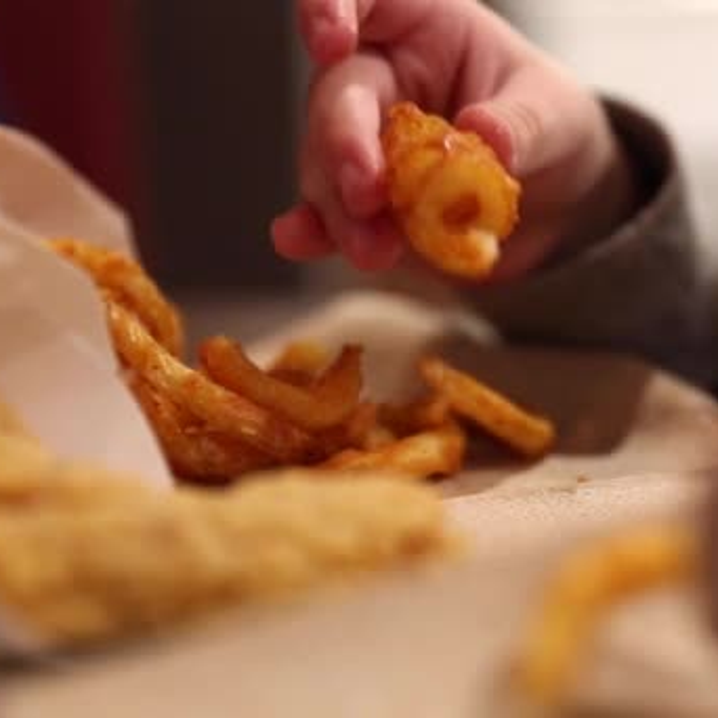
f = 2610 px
Depth comparison of the curly fry located at [204, 393] and pixel [68, 595]: the farther is the curly fry located at [204, 393].
Comparing how far pixel [632, 404] and the fried potato spiral located at [448, 192] are from the camera, the farther is pixel [632, 404].
The segment joining the fried potato spiral located at [448, 192] and the curly fry located at [204, 393] has a length of 6.8 cm.
Looking through the camera, pixel [15, 540] is about 41.0 cm away.
The distance of pixel [15, 593] from pixel [68, 595] is about 0.8 cm.
A straight line from pixel [632, 404] to pixel [15, 540] would be 27.0 cm long.
